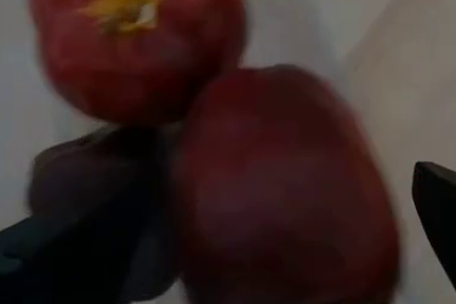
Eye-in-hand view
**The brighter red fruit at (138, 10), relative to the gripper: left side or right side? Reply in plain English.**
For the brighter red fruit at (138, 10), it's left.

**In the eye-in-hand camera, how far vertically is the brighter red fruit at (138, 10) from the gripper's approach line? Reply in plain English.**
Around 4.2 cm up, I think.

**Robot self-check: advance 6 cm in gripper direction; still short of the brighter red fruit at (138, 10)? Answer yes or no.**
no

